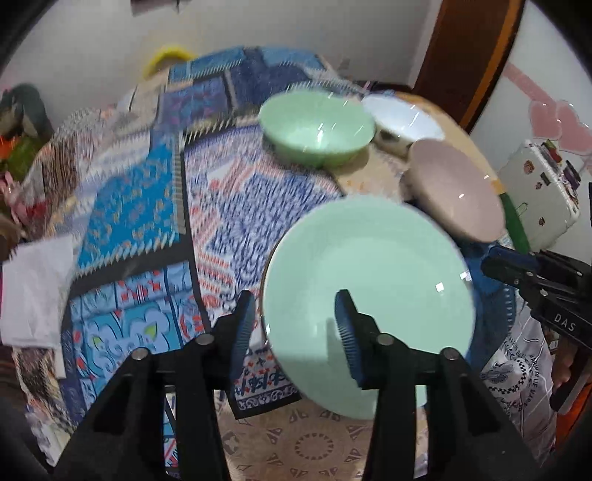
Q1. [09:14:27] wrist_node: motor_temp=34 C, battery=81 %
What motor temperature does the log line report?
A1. 34 C

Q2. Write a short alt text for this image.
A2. Black grippers near pastel bowls and a large pale green dish on patterned patchwork cloth.

Q3. Can you measure the green plate at (369, 296) to the blue patterned blanket at (148, 192)? Answer in a sentence.
A3. It's about 286 millimetres.

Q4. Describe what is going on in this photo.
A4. Several round dishes sit on a surface covered with blue patchwork and other patterned cloth, including a large pale green one, a smaller green bowl, a pinkish bowl and a white bowl. Black gripper fingers reach in from the bottom edge, and another black gripper is visible on the right. A pale wall, a dark brown panel and pink heart decorations can be seen in the background.

